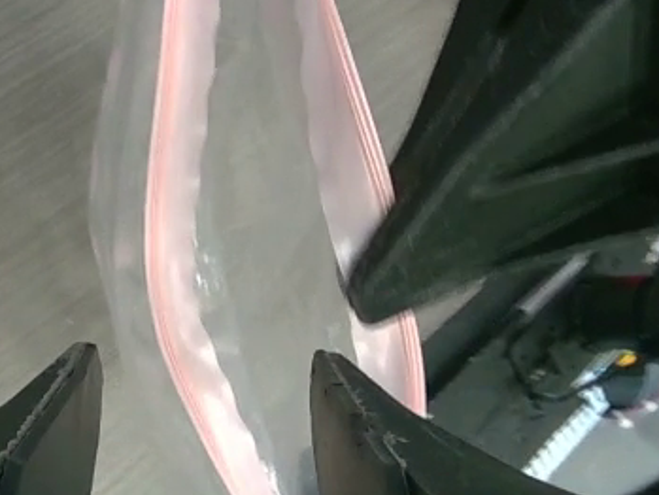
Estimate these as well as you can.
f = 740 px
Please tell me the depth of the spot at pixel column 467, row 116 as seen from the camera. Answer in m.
Around 0.155 metres.
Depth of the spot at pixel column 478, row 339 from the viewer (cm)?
Roughly 63.0 centimetres.
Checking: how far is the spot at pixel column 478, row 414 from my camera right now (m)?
Somewhere near 0.613 metres.
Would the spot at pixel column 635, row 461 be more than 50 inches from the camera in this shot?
No
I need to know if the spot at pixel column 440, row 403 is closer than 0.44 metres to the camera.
No
